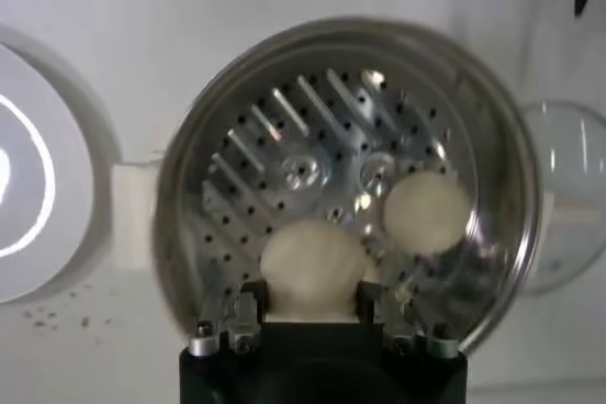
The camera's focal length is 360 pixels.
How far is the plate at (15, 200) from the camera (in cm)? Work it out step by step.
Actual size ≈ 28.6 cm
Edges: (15, 55), (15, 298)
Size in the image = 298 - 55 = 243 px
Distance from the camera = focal length * actual size / size in the image = 360 * 28.6 / 243 = 42.4 cm
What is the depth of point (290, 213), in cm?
32.8
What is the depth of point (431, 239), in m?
0.30
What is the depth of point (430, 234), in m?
0.30
